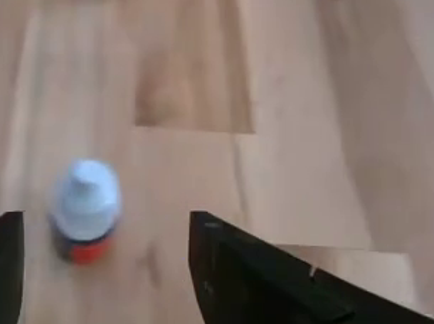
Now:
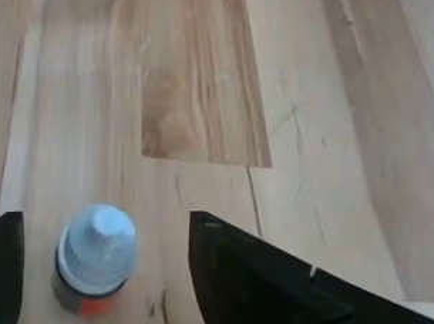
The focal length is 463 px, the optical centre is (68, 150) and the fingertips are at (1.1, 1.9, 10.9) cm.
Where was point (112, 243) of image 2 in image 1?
[98, 190]
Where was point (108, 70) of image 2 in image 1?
[104, 48]
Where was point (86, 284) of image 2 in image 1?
[77, 232]
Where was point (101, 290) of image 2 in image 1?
[91, 236]
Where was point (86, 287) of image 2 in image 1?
[77, 234]
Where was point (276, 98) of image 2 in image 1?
[262, 73]
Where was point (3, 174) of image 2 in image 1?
[7, 140]
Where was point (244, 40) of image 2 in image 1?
[233, 20]
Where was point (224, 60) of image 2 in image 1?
[213, 39]
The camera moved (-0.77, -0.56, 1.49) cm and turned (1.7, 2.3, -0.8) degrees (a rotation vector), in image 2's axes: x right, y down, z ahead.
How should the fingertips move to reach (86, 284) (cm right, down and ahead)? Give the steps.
Same point in image 1: (77, 232)
Lens distortion: small
Without the rotation = (77, 232) rotated by (-1.7, -2.3, 0.8) degrees = (57, 246)
Parallax in y = 246 - 284 = -38 px
Pixels from centre = 246 - 150 = 96 px
Depth = (focal length * move down - pixels from centre * move ahead) / parallax = (463 * (-0.56) - 96 * 1.49) / (-38) = (-259.28 - 143.04) / (-38) = -402.32 / (-38) = 10.6 cm
Right of the camera = (x - centre x) * depth / focal length = (86 - 68) * 10.6 / 463 = 0.4 cm
Down from the camera = (y - centre y) * depth / focal length = (284 - 150) * 10.6 / 463 = 3.1 cm
Offset = (right, down, depth) - fingertips = (0.4, 3.1, 10.6) - (1.1, 1.9, 10.9) = (-0.7, 1.2, -0.3) cm
Would closing now pinch that exact spot? maybe
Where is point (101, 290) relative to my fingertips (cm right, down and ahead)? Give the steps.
Same point in image 1: (91, 236)
Lens distortion: small
Without the rotation = (91, 236) rotated by (-1.7, -2.3, 0.8) degrees = (71, 250)
Parallax in y = 250 - 290 = -40 px
Pixels from centre = 250 - 150 = 100 px
Depth = (focal length * move down - pixels from centre * move ahead) / parallax = (463 * (-0.56) - 100 * 1.49) / (-40) = (-259.28 - 149) / (-40) = -408.28 / (-40) = 10.2 cm
Right of the camera = (x - centre x) * depth / focal length = (101 - 68) * 10.2 / 463 = 0.7 cm
Down from the camera = (y - centre y) * depth / focal length = (290 - 150) * 10.2 / 463 = 3.1 cm
Offset = (right, down, depth) - fingertips = (0.7, 3.1, 10.2) - (1.1, 1.9, 10.9) = (-0.4, 1.2, -0.7) cm
Would closing now pinch that exact spot? yes
